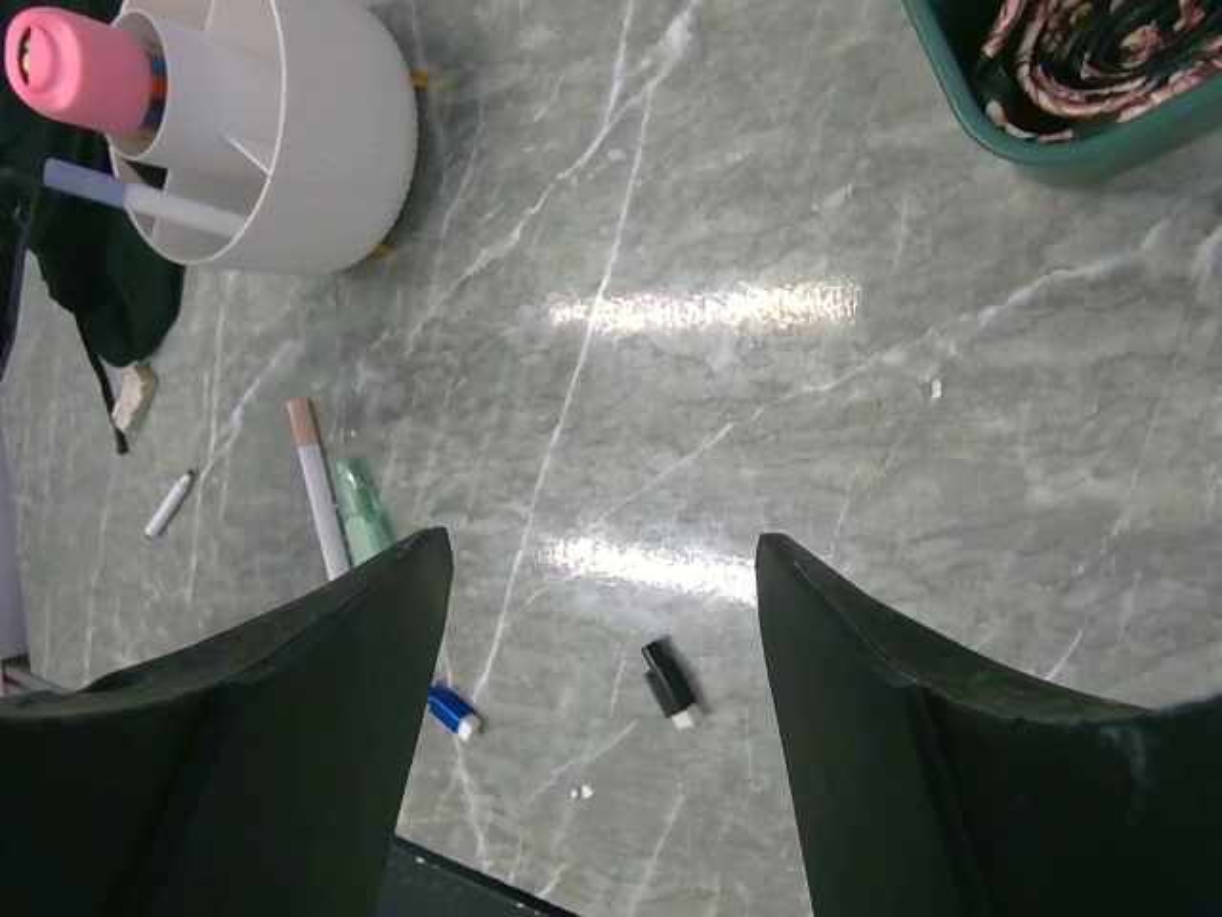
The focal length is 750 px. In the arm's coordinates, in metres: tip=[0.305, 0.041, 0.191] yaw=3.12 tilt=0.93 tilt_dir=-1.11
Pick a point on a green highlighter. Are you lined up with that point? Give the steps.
Green highlighter: at (363, 514)
Spot straight below the gripper: (854, 466)
Offset right in the image ≈ -0.280 m
Offset up in the image ≈ -0.043 m
Image right, in the arm's axes = (cos(yaw), sin(yaw)) = (cos(3.12), sin(3.12)) = (-1.000, 0.022)
Image up, in the arm's axes = (-sin(yaw), cos(yaw)) = (-0.022, -1.000)
Move = offset right * image right + offset up * image up = -0.280 * (-1.000, 0.022) + (-0.043) * (-0.022, -1.000) = (0.281, 0.037) m
New position = tip + move = (0.305, 0.041) + (0.281, 0.037) = (0.586, 0.078) m
Length of the move = sqrt(0.281^2 + 0.037^2) = 0.283 m
Lined up (within 0.02 m)? 0.283 >= 0.02, so no
